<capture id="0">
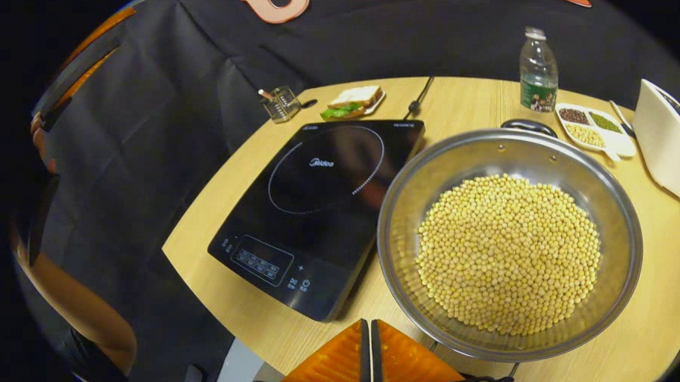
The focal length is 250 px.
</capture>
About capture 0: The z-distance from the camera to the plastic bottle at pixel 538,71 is 21.1 cm.
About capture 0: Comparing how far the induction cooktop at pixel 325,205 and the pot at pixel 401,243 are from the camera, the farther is the induction cooktop.
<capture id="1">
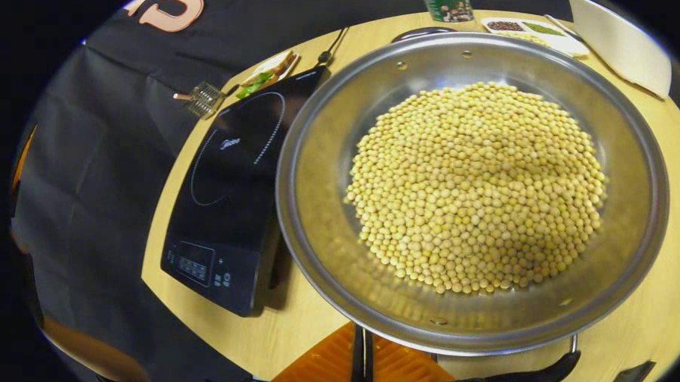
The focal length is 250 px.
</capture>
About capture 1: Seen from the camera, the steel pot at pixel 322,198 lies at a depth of 18.8 cm.
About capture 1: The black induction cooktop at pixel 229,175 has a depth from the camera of 24.8 cm.
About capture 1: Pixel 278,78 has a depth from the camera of 42.3 cm.
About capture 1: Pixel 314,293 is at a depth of 18.9 cm.
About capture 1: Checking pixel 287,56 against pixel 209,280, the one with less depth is pixel 209,280.
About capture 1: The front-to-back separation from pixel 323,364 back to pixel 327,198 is 11.2 cm.
